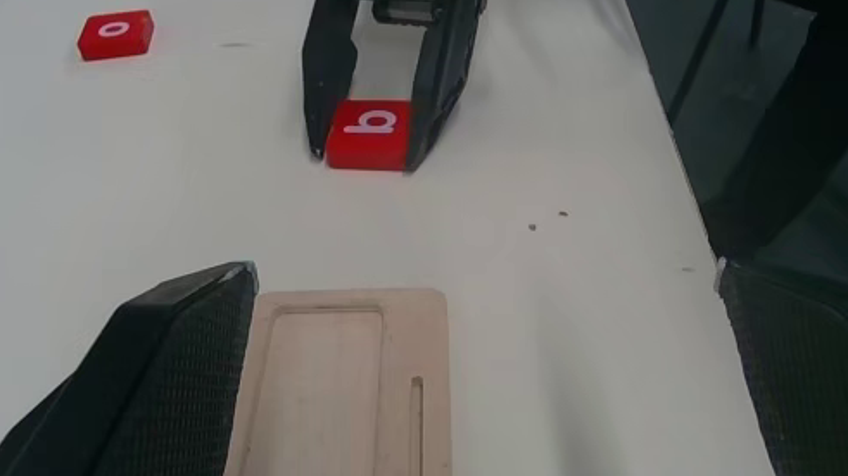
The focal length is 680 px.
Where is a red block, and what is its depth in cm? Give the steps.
Location: (120, 33)
Endpoints: (79, 40), (152, 30)
Apparent size = √((152 − 79)² + (40 − 30)²) = 74 px
True size ≈ 3.5 cm
Distance = focal length × true size / apparent size = 680 × 3.5 / 74 = 32.2 cm
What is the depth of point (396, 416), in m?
0.184
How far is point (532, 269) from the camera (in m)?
0.224
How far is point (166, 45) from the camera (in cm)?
33.6
